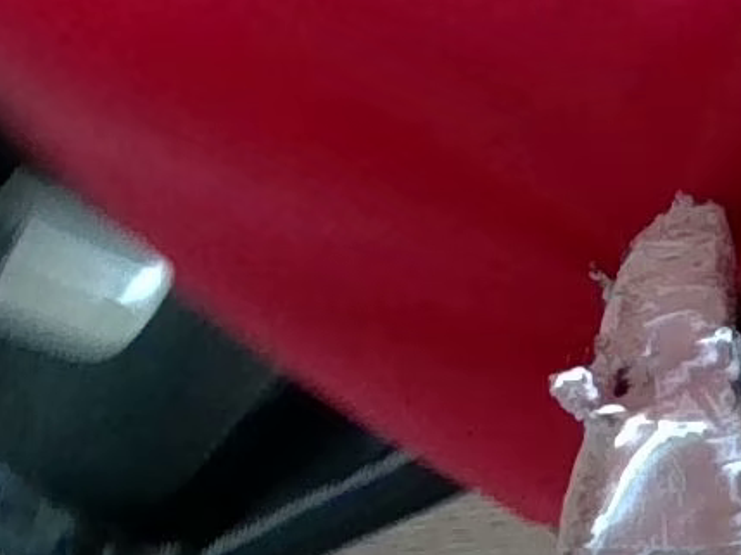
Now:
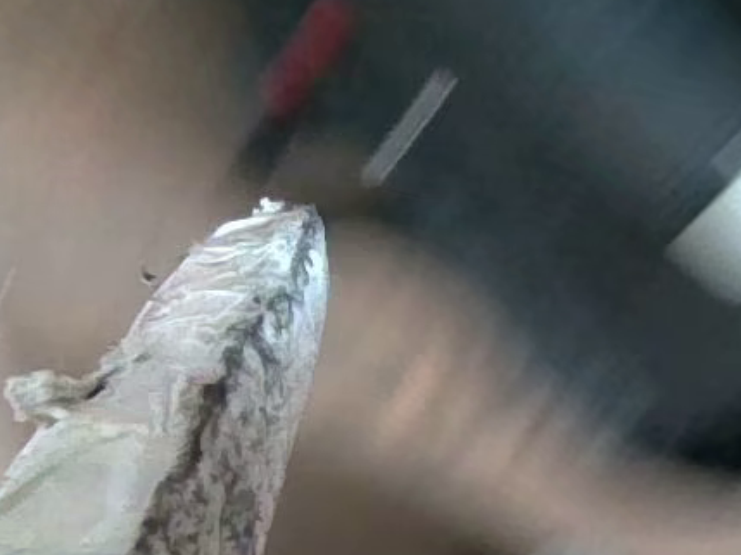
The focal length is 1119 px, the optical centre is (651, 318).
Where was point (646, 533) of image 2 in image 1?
hidden
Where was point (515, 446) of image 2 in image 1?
hidden
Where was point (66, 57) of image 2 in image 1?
out of view
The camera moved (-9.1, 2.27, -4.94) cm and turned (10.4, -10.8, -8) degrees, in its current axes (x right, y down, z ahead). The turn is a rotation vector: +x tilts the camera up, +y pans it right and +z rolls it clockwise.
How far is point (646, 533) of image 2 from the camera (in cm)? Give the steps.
In image 1: hidden, so can't triangulate
Estimated depth ≈ 53.2 cm
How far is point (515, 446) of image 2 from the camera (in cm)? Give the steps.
In image 1: hidden, so can't triangulate
Estimated depth ≈ 53.6 cm
